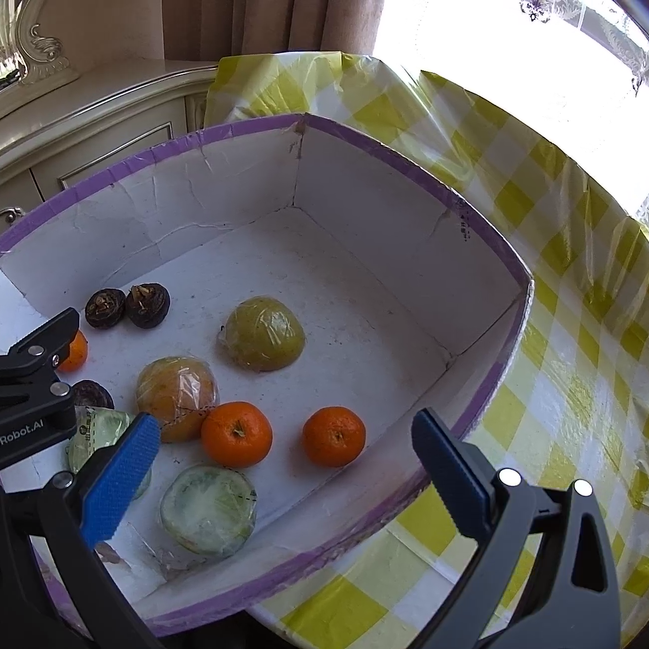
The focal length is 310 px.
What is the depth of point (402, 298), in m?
0.272
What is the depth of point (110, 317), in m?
0.232
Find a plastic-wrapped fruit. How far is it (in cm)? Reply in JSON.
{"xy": [177, 391], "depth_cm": 18.9}
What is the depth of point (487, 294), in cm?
19.1
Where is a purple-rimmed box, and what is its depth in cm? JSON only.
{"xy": [411, 298], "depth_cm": 26.4}
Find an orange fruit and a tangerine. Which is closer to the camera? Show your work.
Orange fruit: pixel (236, 433), depth ≈ 17.5 cm
Tangerine: pixel (78, 350), depth ≈ 20.5 cm
Compare the depths: 17.5 < 20.5
Answer: orange fruit
